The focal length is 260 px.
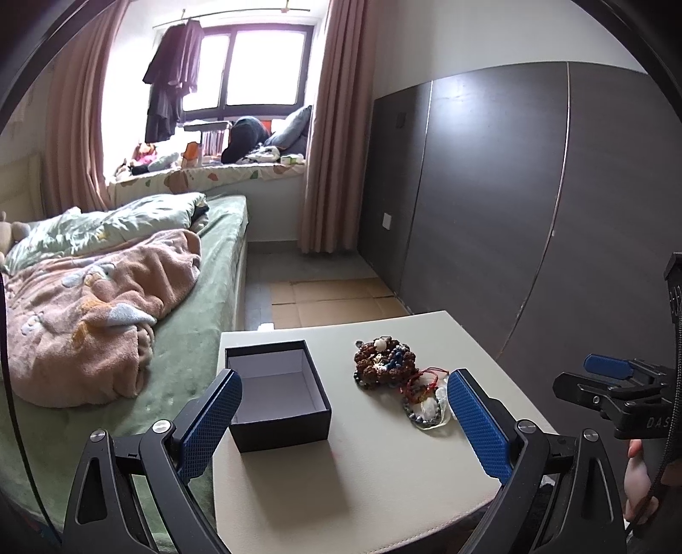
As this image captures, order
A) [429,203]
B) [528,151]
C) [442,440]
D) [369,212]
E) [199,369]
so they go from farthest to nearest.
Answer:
[369,212] > [429,203] > [528,151] > [199,369] > [442,440]

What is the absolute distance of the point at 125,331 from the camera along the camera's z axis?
0.942 ft

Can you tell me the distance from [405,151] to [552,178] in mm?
868

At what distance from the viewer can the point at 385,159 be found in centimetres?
140.8

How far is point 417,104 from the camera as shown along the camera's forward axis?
1.017m

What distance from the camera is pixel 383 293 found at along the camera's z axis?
147.0 centimetres

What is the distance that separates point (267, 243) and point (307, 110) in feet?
3.538

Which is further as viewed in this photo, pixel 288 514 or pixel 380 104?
pixel 380 104

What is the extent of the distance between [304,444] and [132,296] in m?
0.377

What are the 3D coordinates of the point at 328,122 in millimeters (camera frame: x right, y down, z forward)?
(-90, -1056, 1342)

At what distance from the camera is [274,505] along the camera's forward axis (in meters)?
0.184

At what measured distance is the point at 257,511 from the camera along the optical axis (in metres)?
0.175

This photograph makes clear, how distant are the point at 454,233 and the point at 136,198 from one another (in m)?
1.915

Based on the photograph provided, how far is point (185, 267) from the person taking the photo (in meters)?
0.490

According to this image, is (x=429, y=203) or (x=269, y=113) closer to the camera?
(x=429, y=203)

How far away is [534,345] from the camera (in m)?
0.608

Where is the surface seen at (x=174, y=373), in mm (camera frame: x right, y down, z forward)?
(-238, 110, 305)

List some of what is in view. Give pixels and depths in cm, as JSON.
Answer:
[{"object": "dark wardrobe wall", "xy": [532, 191], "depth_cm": 56.8}, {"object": "bed", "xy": [187, 341], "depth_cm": 36.7}, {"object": "cream table", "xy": [353, 477], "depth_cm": 22.3}]
